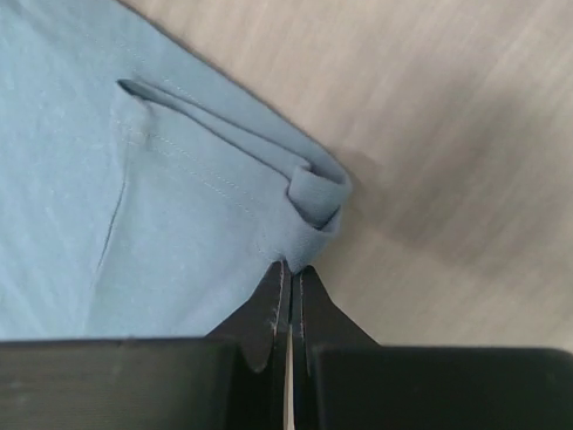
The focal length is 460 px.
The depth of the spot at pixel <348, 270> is 17.5 cm.
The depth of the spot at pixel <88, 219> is 24.3 cm.
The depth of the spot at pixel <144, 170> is 21.2 cm.
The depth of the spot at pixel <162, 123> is 20.1 cm.
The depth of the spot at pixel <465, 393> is 3.2 cm.
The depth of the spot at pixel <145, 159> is 21.0 cm.
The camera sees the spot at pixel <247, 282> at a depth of 19.1 cm.
